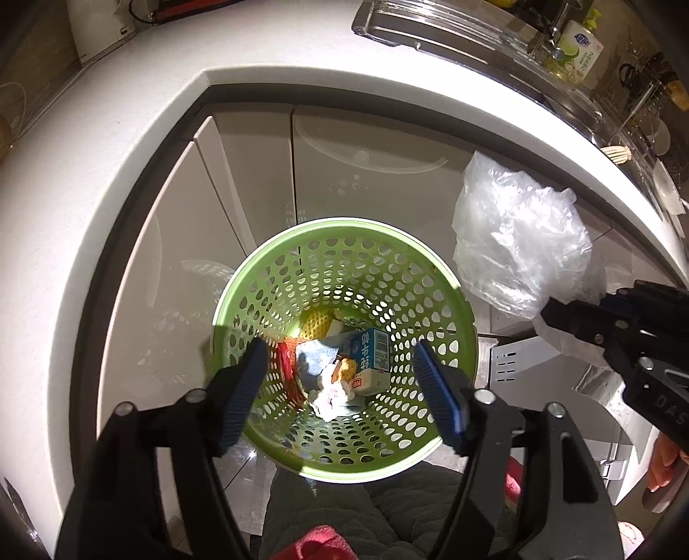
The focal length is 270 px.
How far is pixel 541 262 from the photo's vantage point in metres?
0.082

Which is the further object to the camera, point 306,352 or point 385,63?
point 306,352

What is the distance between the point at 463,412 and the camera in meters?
0.068

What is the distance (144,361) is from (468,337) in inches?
12.11

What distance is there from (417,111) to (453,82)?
5.0 centimetres

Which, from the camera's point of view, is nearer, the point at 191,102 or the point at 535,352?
the point at 191,102

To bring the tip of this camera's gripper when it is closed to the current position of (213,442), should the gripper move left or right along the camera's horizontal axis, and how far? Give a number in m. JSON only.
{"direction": "left", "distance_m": 0.036}

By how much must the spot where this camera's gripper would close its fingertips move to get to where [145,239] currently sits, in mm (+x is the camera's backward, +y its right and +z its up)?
(-22, -140, 64)

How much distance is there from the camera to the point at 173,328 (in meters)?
0.211

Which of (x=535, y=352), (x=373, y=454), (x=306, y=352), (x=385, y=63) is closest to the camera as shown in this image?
(x=385, y=63)

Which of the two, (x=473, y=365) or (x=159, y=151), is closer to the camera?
(x=159, y=151)

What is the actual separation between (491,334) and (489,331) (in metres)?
0.030

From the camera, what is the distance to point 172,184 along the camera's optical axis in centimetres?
17.2

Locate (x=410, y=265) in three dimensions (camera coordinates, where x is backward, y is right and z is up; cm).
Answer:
(-30.1, 8.2, 1.7)

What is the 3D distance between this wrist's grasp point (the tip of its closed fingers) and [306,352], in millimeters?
312

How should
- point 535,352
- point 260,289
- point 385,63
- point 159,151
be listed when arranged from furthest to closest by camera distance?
point 535,352 > point 260,289 > point 385,63 > point 159,151

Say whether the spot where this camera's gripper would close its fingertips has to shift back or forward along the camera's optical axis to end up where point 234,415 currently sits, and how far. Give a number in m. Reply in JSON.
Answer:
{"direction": "back", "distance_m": 0.059}

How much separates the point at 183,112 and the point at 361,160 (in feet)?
0.565

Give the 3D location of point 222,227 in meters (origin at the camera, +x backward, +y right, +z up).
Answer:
(-0.300, -0.144, 0.066)

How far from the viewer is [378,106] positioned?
17.7cm

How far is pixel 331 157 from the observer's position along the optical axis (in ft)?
0.808

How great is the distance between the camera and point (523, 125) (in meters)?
0.156

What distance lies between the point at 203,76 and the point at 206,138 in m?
0.067

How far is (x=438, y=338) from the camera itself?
1.010 ft

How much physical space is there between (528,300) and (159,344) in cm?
25.9

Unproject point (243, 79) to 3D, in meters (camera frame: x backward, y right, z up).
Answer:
(-0.154, -0.076, 0.159)

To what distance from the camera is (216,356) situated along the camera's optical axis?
0.221 m
